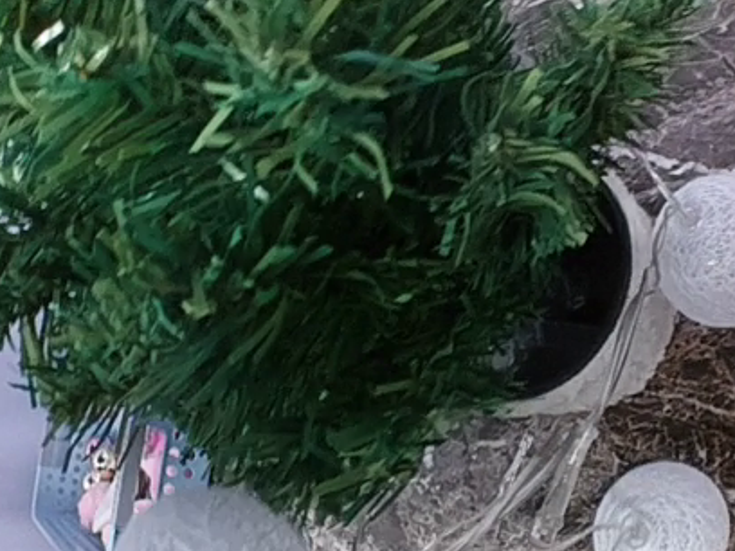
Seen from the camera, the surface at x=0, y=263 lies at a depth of 0.113 metres.
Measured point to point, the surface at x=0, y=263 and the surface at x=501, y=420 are 0.236 metres apart.
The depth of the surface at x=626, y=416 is 0.240 metres.
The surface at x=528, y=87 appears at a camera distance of 0.099 metres.
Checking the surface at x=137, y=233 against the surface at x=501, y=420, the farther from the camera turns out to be the surface at x=501, y=420.
